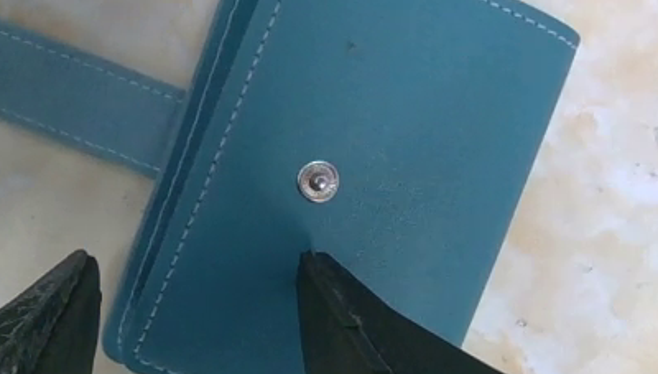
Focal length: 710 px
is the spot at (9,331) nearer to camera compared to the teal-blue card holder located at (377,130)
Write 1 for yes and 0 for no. 1
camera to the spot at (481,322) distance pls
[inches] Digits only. 7.4
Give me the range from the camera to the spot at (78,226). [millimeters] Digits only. 155
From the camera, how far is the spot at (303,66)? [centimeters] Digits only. 14.5
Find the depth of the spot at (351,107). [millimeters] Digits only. 150
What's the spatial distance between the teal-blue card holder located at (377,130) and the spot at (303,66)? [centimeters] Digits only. 2.1
